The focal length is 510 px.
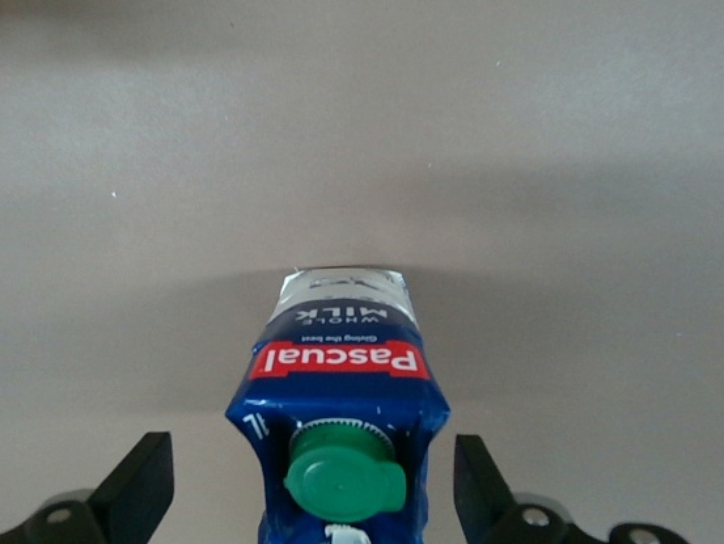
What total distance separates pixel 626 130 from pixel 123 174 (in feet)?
1.017

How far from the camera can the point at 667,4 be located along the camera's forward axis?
299 mm

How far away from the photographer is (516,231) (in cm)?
32.6

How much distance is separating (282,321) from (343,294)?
36 mm

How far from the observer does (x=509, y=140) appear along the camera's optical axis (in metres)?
0.313

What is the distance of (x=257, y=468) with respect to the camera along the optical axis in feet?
1.173

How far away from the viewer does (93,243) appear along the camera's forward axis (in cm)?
31.6

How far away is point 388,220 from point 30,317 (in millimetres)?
243

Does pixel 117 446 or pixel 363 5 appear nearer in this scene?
pixel 363 5

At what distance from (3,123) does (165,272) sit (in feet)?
0.425

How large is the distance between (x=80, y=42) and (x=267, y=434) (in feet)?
0.881

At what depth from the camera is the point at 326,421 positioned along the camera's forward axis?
14.4 cm

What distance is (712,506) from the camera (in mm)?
382

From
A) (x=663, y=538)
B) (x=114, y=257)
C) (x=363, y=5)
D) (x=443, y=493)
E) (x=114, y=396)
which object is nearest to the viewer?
(x=663, y=538)

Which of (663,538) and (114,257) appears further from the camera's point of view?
(114,257)

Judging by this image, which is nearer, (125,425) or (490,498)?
(490,498)

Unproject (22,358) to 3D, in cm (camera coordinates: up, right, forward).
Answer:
(-5.8, -22.9, 33.2)

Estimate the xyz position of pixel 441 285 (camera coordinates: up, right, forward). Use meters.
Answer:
(-0.009, 0.052, 0.332)

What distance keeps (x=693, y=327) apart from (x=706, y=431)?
8.2cm

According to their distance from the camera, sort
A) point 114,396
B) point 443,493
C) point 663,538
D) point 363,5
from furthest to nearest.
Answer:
1. point 443,493
2. point 114,396
3. point 363,5
4. point 663,538

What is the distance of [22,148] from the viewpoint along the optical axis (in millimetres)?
301

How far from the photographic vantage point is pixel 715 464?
0.374 m

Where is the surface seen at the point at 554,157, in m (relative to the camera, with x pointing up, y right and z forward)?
(0.070, 0.119, 0.317)
